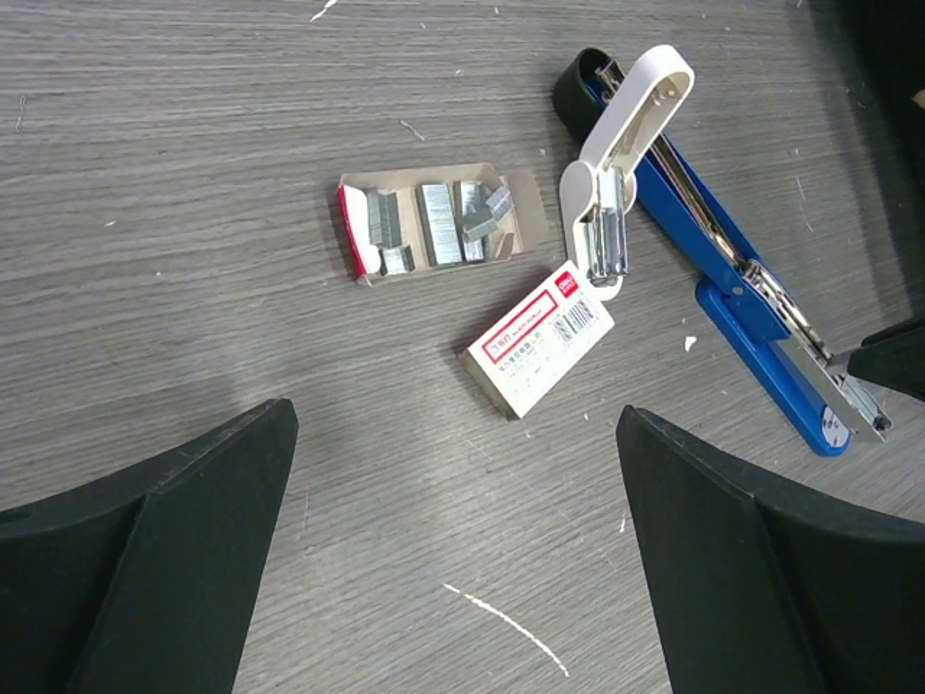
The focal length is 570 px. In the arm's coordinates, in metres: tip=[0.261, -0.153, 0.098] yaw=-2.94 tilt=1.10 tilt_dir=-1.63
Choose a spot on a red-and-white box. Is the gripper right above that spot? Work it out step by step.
Red-and-white box: pixel (531, 347)
Where the gripper would land: (360, 420)
Error right in the picture ≈ 0.069 m
Error up in the picture ≈ 0.032 m
Picture right, in the arm's axes = (cos(yaw), sin(yaw)) = (cos(-2.94), sin(-2.94)) = (-0.980, -0.200)
Picture up, in the arm's axes = (-sin(yaw), cos(yaw)) = (0.200, -0.980)
Move = error right × picture right + error up × picture up = 0.069 × (-0.980, -0.200) + 0.032 × (0.200, -0.980) = (-0.061, -0.045) m
Target = tip + move = (0.261, -0.153) + (-0.061, -0.045) = (0.200, -0.198) m
Length of the move = √((-0.061)² + (-0.045)²) = 0.076 m
Lined up (within 0.02 m)? 0.076 ≥ 0.02, so no
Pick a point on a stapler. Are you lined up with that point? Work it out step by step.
Stapler: pixel (824, 401)
Where the gripper would land: (360, 420)
Error right in the picture ≈ 0.277 m
Error up in the picture ≈ 0.016 m
Picture right, in the arm's axes = (cos(yaw), sin(yaw)) = (cos(-2.94), sin(-2.94)) = (-0.980, -0.200)
Picture up, in the arm's axes = (-sin(yaw), cos(yaw)) = (0.200, -0.980)
Move = error right × picture right + error up × picture up = 0.277 × (-0.980, -0.200) + 0.016 × (0.200, -0.980) = (-0.268, -0.071) m
Target = tip + move = (0.261, -0.153) + (-0.268, -0.071) = (-0.007, -0.224) m
Length of the move = √((-0.268)² + (-0.071)²) = 0.277 m
Lined up (within 0.02 m)? 0.277 ≥ 0.02, so no
